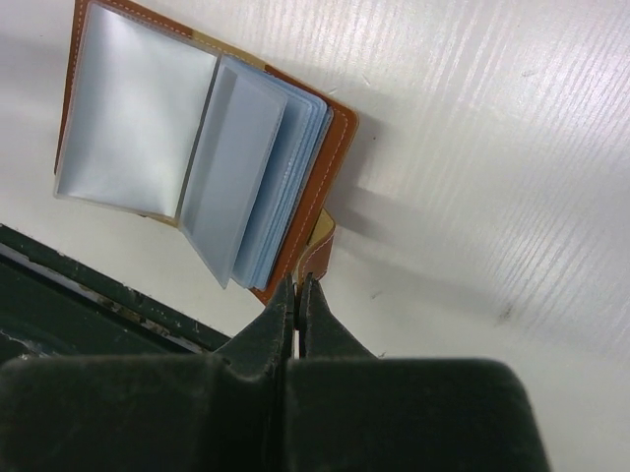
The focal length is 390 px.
Input: Tell me how far into the scene the spot at column 343, row 174 sits, measured from the camera. Roughly is fine. Don't use digits.
Output: Nineteen centimetres
Input: From the camera's point of view, which is nearer: the spot at column 568, row 379 or the spot at column 174, row 345?
Output: The spot at column 568, row 379
Input: Camera distance of the spot at column 7, row 185? Roughly is fine. Don't use digits.
Output: Twenty-six centimetres
